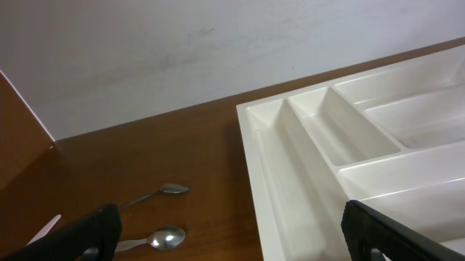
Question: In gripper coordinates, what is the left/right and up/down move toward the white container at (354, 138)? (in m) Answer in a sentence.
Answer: It's 0.183 m right and 0.094 m down.

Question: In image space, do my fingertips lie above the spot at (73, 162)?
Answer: No.

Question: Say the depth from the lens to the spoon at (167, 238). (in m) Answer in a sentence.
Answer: It's roughly 0.281 m from the lens.

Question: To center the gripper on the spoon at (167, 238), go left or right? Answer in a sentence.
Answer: For the spoon at (167, 238), it's left.

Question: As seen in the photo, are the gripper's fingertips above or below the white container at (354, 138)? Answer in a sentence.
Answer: The gripper's fingertips appear below the white container at (354, 138) in the photo.

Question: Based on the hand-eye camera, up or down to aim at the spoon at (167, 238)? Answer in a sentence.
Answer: That's a move down.

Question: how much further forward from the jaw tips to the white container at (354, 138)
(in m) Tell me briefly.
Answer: 0.244 m in the pointing direction.

